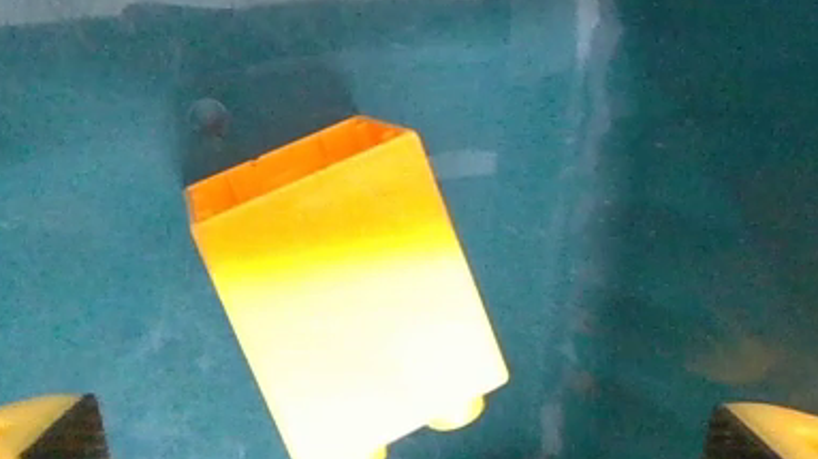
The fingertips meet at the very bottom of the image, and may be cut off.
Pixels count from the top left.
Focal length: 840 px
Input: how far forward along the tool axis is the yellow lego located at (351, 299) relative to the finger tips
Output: Approximately 0.02 m.
